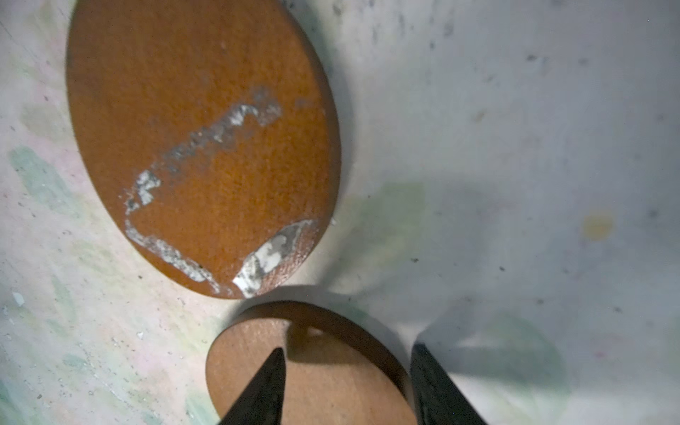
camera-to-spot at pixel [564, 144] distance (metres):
0.062
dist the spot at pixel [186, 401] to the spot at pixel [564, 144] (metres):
0.234
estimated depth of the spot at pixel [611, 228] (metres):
0.064
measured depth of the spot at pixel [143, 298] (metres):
0.141
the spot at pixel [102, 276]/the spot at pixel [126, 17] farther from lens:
spot at pixel [102, 276]
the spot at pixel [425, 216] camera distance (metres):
0.077
